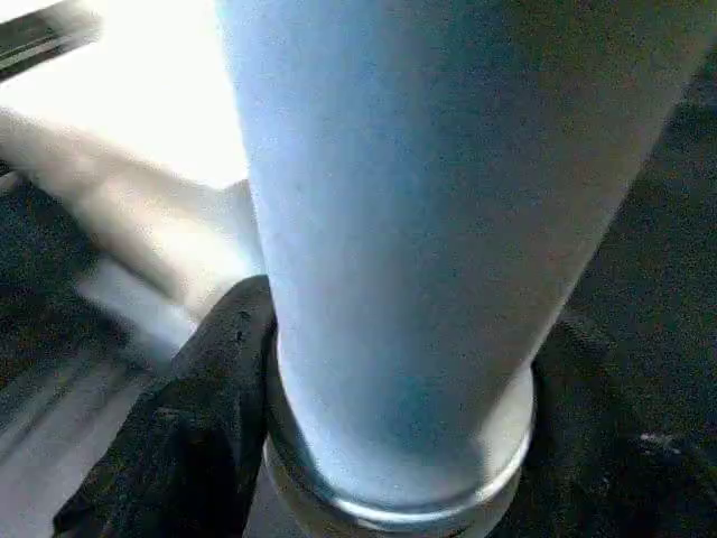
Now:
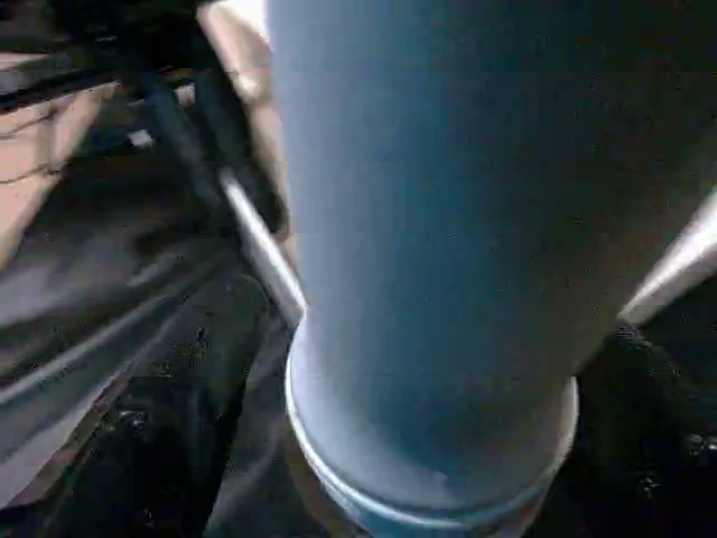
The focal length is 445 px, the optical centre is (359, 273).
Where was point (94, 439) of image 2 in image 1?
on the gripper
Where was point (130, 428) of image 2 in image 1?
on the gripper
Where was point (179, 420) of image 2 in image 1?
on the gripper
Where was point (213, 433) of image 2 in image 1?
on the gripper
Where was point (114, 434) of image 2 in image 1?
on the gripper
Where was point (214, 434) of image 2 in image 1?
on the gripper
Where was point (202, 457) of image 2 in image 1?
on the gripper
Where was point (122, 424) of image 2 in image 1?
on the gripper
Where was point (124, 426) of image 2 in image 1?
on the gripper
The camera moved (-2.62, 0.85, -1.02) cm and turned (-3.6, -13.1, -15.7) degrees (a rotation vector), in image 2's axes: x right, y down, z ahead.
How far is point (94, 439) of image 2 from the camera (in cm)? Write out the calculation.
Same point in image 1: it moves with the camera, so can't triangulate
Depth by eye ≈ 5.9 cm
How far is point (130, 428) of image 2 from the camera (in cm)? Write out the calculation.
Same point in image 1: it moves with the camera, so can't triangulate
Depth by eye ≈ 6.1 cm
